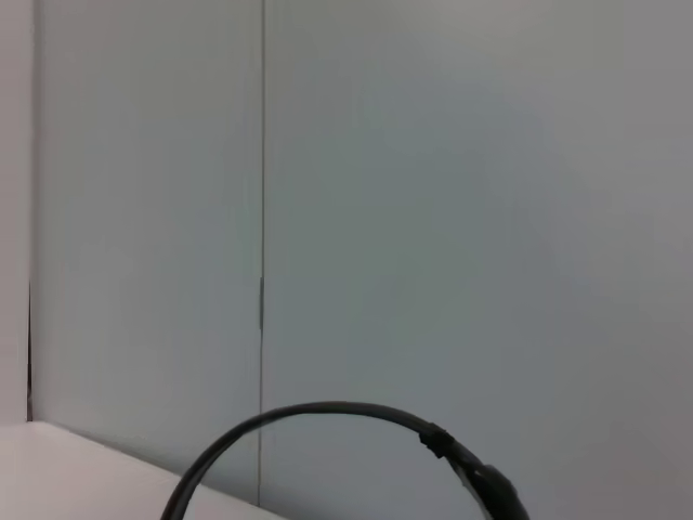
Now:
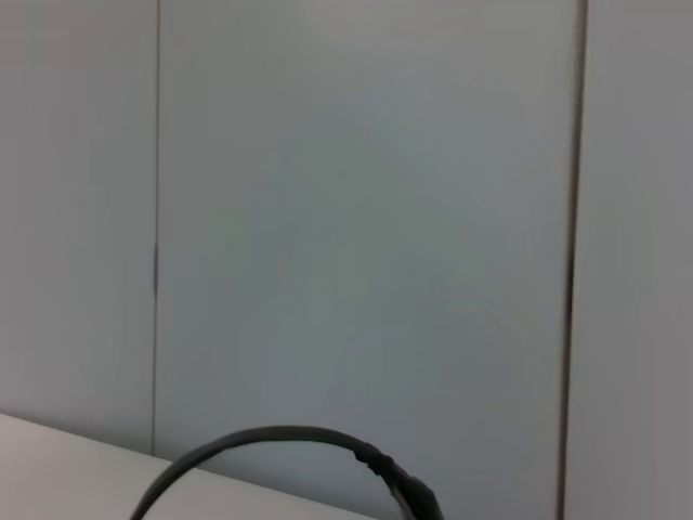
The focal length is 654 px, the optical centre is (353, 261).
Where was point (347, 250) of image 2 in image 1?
[477, 291]
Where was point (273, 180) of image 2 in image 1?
[390, 209]
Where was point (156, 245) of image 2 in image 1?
[262, 278]
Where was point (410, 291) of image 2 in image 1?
[558, 343]
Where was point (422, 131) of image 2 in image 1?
[574, 151]
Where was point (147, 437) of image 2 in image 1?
[252, 485]
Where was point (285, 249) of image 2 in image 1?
[403, 287]
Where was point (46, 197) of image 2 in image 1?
[151, 226]
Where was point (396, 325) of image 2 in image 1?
[540, 382]
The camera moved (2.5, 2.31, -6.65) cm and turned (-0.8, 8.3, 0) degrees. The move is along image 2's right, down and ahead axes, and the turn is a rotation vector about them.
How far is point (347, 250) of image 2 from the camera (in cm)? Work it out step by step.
Match in image 1: (477, 291)
Lens distortion: small
Corrected for the turn = (477, 291) rotated by (0.8, -8.3, 0) degrees = (381, 281)
Shift in x = 381 - 347 = 34 px
Pixels from centre = 381 - 353 = 28 px
Depth = (focal length * move right - pixels from centre * move ahead) / shift = (654 * 2.5 - 28 * (-6.65)) / 34 = (1635 - (-186.2)) / 34 = 1821.2 / 34 = 53.6 cm
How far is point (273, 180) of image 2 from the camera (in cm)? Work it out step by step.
Match in image 1: (390, 209)
Lens distortion: small
Corrected for the turn = (390, 209) rotated by (0.8, -8.3, 0) degrees = (295, 200)
Shift in x = 295 - 273 = 22 px
Pixels from centre = 295 - 353 = -58 px
Depth = (focal length * move right - pixels from centre * move ahead) / shift = (654 * 2.5 - (-58) * (-6.65)) / 22 = (1635 - 385.7) / 22 = 1249.3 / 22 = 56.8 cm
